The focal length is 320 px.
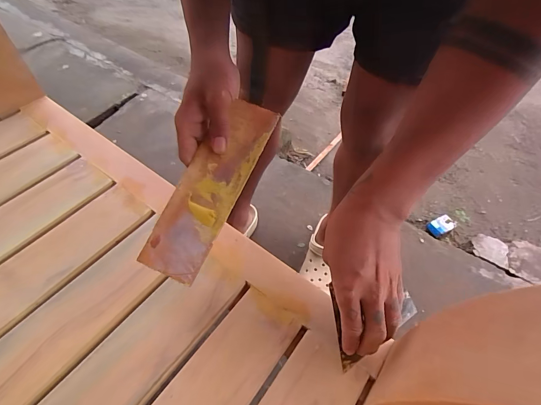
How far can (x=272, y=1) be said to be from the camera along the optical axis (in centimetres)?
43.5

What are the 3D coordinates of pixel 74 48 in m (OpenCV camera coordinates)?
(-0.854, -0.673, 1.438)

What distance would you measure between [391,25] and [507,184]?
1165 mm

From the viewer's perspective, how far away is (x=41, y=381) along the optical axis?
315 mm

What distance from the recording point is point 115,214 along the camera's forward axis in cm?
43.3

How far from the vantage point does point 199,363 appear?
0.329 meters

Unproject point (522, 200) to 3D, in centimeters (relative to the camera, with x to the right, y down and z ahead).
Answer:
(98.9, -0.8, 122.0)

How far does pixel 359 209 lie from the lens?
282 mm

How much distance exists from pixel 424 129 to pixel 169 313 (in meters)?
0.315

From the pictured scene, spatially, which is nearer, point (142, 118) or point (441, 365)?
point (441, 365)

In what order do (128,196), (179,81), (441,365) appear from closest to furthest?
(441,365) < (128,196) < (179,81)

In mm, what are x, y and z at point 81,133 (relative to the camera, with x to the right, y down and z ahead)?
(-298, -110, 519)

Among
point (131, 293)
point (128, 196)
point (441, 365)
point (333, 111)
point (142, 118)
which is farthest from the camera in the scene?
point (333, 111)

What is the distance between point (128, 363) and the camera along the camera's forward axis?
0.327 m

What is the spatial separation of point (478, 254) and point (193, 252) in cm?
89.9

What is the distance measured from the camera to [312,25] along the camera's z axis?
0.459 m

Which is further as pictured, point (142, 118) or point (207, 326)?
point (142, 118)

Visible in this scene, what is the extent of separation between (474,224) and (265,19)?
1089mm

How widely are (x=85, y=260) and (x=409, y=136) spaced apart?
0.382m

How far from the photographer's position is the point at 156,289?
0.374 meters

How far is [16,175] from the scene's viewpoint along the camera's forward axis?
0.482 metres

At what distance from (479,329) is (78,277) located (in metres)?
0.400

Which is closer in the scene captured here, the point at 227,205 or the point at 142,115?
the point at 227,205
